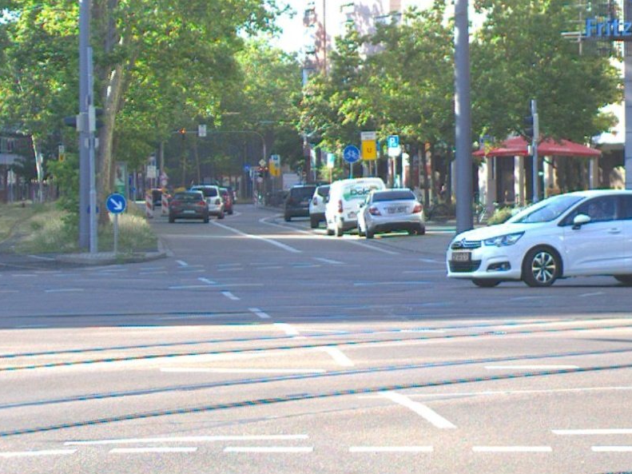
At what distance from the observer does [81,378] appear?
22.2 meters

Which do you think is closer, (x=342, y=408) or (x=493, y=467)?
(x=493, y=467)

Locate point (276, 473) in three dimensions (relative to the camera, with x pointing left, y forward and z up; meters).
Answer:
(0.22, 14.98, -1.28)

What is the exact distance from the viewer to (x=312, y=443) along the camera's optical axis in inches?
655

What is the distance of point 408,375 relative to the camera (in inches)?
883

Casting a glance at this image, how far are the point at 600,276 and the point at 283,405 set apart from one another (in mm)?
21991

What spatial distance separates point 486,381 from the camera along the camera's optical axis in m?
21.8

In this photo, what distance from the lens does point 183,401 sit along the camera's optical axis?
2012 centimetres

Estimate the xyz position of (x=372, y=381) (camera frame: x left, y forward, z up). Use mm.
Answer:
(-449, 21548, -1133)

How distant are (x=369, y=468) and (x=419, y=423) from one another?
2830mm

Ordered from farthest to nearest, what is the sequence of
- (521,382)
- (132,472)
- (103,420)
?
1. (521,382)
2. (103,420)
3. (132,472)

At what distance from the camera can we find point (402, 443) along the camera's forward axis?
16.6 metres

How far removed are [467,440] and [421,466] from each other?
1.58 metres

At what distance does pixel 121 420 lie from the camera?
18.7 metres

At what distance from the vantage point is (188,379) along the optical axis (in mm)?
22358

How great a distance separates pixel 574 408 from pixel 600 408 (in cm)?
24

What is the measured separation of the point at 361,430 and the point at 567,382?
4235mm

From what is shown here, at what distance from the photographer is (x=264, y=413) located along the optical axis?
62.9 ft

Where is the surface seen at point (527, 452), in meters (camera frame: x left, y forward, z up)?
(-1.24, 16.01, -1.25)

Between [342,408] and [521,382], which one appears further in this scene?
[521,382]

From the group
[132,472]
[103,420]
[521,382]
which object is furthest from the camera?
[521,382]

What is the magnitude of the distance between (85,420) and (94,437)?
4.02ft
